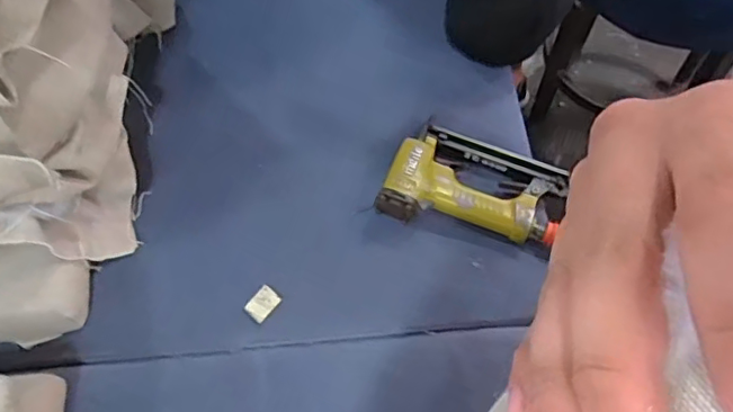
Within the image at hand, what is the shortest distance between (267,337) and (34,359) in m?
0.26

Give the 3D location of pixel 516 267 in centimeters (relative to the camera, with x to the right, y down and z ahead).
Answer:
(16.6, 6.8, 70.4)

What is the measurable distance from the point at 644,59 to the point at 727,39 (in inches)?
21.93

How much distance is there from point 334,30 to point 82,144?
15.11 inches

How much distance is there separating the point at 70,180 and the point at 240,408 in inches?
11.53

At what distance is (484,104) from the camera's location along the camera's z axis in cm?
79.7

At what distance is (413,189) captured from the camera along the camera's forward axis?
0.70 metres

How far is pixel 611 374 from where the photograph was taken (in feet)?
0.43

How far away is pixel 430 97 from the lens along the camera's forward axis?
816mm

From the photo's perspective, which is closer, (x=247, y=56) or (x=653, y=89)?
(x=247, y=56)

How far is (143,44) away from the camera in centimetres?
84.2

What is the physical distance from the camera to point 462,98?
2.640 feet

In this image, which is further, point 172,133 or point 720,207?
point 172,133

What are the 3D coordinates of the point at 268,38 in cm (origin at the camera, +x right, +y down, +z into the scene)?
(-13.6, -23.2, 86.9)

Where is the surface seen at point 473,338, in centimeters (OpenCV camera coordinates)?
(11.6, 14.4, 68.7)

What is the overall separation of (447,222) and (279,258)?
196 mm

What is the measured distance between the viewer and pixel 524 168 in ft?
2.43

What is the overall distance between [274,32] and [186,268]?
360mm

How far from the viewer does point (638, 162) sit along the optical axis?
162mm

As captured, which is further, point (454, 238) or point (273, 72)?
point (273, 72)

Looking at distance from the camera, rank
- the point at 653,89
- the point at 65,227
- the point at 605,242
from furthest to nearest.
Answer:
the point at 653,89 > the point at 65,227 > the point at 605,242

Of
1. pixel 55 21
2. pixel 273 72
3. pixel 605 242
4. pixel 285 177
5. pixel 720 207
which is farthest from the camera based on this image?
pixel 273 72

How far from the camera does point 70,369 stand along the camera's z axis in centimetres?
67.5
